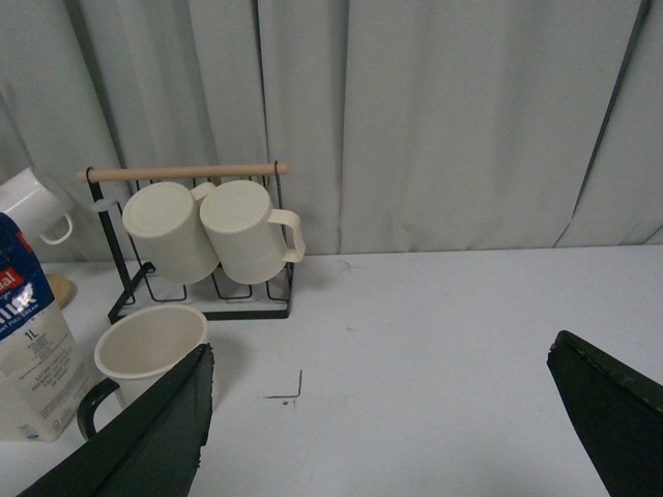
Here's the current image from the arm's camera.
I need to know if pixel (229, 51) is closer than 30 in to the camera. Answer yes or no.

Yes

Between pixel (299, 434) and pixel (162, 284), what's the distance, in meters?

0.307 m

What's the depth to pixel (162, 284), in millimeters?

568 mm

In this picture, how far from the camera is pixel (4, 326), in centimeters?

31.3 cm

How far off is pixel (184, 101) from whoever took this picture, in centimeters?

49.8 cm

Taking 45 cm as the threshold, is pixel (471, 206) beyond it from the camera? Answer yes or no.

Yes

